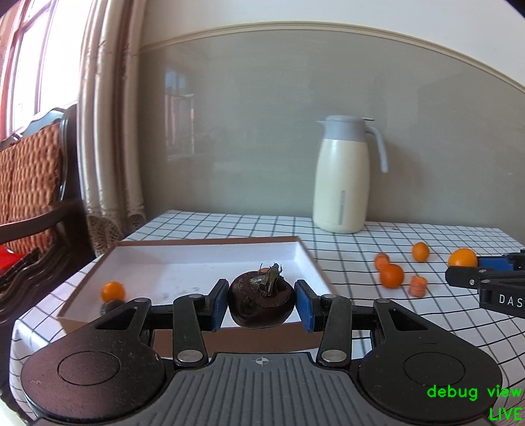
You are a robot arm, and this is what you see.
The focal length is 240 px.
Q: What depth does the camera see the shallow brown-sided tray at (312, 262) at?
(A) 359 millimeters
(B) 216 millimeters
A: A
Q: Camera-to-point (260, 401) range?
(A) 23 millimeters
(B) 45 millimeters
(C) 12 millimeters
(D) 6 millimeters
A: B
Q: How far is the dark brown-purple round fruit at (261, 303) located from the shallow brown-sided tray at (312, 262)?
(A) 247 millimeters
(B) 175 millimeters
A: A
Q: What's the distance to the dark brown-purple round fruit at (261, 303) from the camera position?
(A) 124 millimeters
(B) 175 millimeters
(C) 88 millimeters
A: A
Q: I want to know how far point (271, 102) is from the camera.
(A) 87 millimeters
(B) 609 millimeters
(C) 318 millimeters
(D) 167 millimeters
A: B
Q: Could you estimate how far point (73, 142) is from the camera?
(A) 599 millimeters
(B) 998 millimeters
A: A
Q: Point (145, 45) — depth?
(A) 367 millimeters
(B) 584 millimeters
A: B
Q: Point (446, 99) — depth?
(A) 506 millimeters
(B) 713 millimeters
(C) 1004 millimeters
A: A
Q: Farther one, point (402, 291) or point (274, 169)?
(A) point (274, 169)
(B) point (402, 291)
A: A
